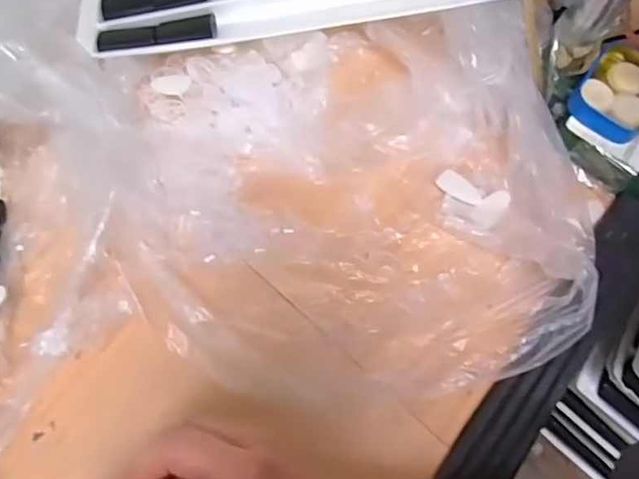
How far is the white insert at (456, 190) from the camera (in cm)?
49.3
